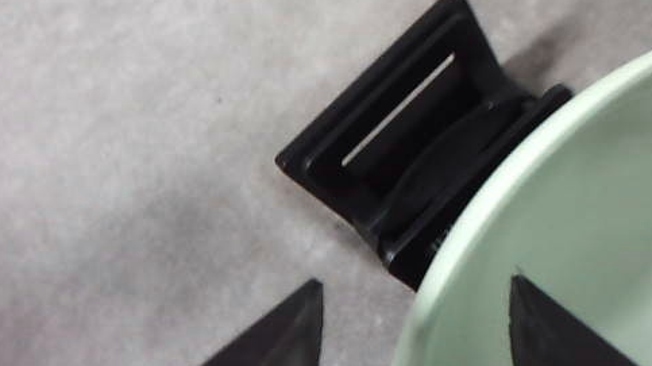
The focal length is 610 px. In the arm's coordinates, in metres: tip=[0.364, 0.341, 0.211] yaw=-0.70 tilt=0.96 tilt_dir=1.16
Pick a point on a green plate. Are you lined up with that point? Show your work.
Green plate: at (645, 237)
Where the gripper would land if it went straight down: (428, 306)
Offset right in the image: about 0.045 m
Offset up in the image: about 0.030 m
Image right, in the arm's axes = (cos(yaw), sin(yaw)) = (cos(-0.70), sin(-0.70)) = (0.765, -0.644)
Image up, in the arm's axes = (-sin(yaw), cos(yaw)) = (0.644, 0.765)
Move = offset right * image right + offset up * image up = 0.045 * (0.765, -0.644) + 0.030 * (0.644, 0.765) = (0.054, -0.006) m
Goal = tip + move = (0.364, 0.341) + (0.054, -0.006) = (0.418, 0.335) m
Length of the move = sqrt(0.054^2 + (-0.006)^2) = 0.054 m
Lined up (within 0.02 m)? 0.054 >= 0.02, so no
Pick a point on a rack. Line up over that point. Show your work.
Rack: at (377, 141)
Where the gripper would land if it went straight down: (428, 306)
Offset right in the image: about -0.065 m
Offset up in the image: about 0.115 m
Image right, in the arm's axes = (cos(yaw), sin(yaw)) = (cos(-0.70), sin(-0.70)) = (0.765, -0.644)
Image up, in the arm's axes = (-sin(yaw), cos(yaw)) = (0.644, 0.765)
Move = offset right * image right + offset up * image up = -0.065 * (0.765, -0.644) + 0.115 * (0.644, 0.765) = (0.024, 0.130) m
Goal = tip + move = (0.364, 0.341) + (0.024, 0.130) = (0.388, 0.471) m
Length of the move = sqrt(0.024^2 + 0.130^2) = 0.132 m
Lined up to begin with (within 0.02 m)? 0.132 >= 0.02, so no
